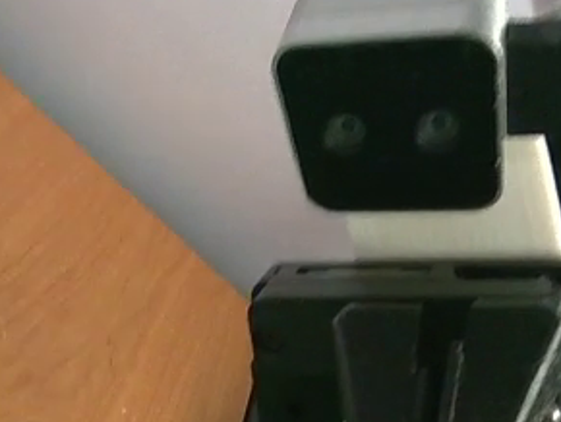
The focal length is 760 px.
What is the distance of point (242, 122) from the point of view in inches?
27.91

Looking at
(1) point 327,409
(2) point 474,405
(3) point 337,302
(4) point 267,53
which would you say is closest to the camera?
(2) point 474,405

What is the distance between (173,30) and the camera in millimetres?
682

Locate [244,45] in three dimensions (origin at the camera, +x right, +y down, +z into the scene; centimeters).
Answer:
(-3.0, -14.3, 68.0)

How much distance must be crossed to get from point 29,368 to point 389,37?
1.316 ft

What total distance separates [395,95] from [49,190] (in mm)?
504

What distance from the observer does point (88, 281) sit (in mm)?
568

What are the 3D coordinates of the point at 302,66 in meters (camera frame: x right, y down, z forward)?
(0.004, -0.026, 0.141)

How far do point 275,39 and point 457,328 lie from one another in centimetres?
54.5

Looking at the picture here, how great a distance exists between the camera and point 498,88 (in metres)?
0.137

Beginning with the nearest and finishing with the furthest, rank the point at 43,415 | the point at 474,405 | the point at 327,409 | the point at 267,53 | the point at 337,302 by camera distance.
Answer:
the point at 474,405 < the point at 337,302 < the point at 327,409 < the point at 43,415 < the point at 267,53

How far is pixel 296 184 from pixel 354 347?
580 mm

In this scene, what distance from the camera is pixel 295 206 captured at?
0.737 meters

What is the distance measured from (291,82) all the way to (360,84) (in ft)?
0.042

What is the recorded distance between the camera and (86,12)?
685 millimetres

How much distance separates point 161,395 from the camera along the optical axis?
0.548 meters

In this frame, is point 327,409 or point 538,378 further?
point 327,409

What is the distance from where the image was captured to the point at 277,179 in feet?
2.388

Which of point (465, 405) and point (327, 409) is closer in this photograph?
point (465, 405)

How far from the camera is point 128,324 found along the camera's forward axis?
1.872 feet

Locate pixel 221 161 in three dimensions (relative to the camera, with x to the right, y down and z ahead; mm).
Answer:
(-55, -45, 727)

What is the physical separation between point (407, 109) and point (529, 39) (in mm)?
26

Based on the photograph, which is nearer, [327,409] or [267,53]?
[327,409]
